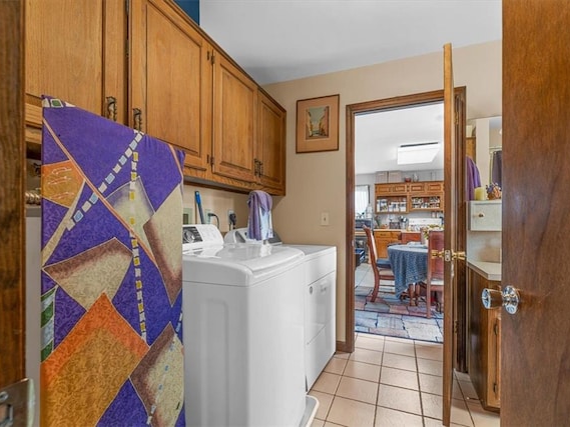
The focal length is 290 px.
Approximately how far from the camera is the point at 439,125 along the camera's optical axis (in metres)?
4.24

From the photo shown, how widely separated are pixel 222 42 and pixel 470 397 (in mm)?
2979

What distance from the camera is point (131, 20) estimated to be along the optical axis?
1.14 m

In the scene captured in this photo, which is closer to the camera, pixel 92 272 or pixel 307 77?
pixel 92 272

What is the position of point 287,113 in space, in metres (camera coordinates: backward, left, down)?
(-2.72, -0.02, -0.95)

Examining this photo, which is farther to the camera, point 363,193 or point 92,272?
point 363,193

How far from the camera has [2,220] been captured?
306 mm

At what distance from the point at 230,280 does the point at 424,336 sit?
2507mm

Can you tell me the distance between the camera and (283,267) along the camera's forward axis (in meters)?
1.36

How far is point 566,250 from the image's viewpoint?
0.57 metres

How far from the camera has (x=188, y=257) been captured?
4.00 feet

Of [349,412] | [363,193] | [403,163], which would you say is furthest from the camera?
[363,193]

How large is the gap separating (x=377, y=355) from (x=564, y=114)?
2.35 m

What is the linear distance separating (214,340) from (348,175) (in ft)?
6.05

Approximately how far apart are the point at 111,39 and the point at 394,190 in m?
7.71

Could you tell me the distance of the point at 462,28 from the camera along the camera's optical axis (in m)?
2.00

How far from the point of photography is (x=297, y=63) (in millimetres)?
2414

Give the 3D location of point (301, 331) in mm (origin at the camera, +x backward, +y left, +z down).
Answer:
(-1575, -86, 645)

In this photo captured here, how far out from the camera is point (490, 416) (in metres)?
1.73

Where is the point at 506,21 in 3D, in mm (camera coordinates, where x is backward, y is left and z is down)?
(-785, -590, -513)

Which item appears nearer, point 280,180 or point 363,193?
point 280,180

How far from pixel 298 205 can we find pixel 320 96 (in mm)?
1010

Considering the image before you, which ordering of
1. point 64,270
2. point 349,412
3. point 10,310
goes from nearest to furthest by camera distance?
point 10,310 < point 64,270 < point 349,412
